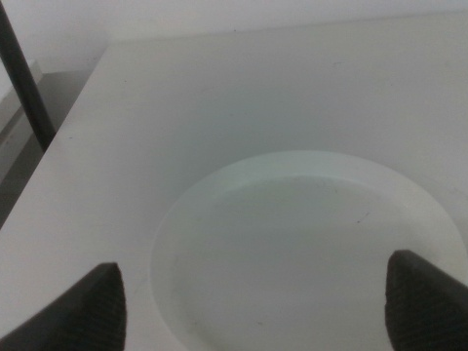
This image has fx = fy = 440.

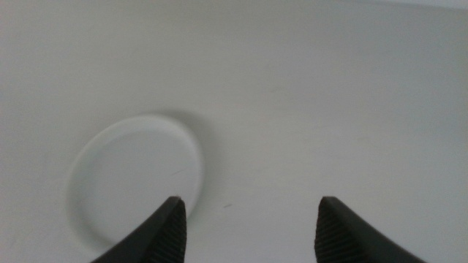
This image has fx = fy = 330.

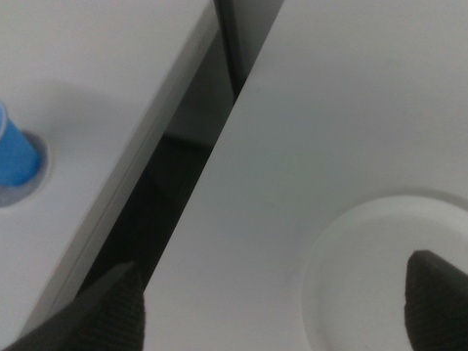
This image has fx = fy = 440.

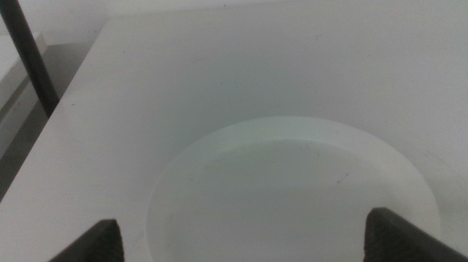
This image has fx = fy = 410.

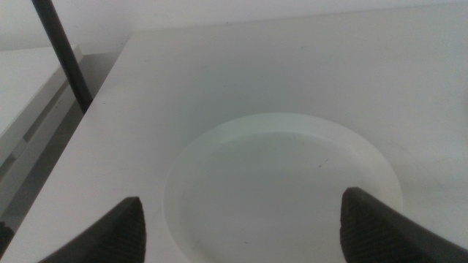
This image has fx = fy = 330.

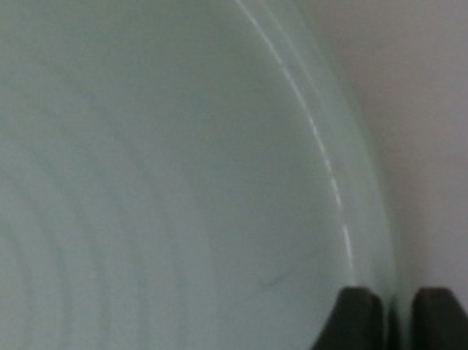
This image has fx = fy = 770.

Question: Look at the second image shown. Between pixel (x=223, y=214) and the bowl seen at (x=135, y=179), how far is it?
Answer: Measured point to point, the bowl seen at (x=135, y=179) and pixel (x=223, y=214) are 5.4 inches apart.

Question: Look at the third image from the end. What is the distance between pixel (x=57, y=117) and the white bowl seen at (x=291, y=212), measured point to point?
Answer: A string stretched from pixel (x=57, y=117) to the white bowl seen at (x=291, y=212) would measure 10.5 inches.

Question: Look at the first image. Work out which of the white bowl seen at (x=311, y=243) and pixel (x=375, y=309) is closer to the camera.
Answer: Measured from the camera, the closer of the white bowl seen at (x=311, y=243) and pixel (x=375, y=309) is pixel (x=375, y=309).

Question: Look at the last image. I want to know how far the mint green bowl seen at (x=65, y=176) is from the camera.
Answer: Measured from the camera, the mint green bowl seen at (x=65, y=176) is 5.6 inches away.

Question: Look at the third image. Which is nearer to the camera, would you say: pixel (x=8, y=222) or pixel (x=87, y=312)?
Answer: Out of pixel (x=8, y=222) and pixel (x=87, y=312), closest to the camera is pixel (x=87, y=312).

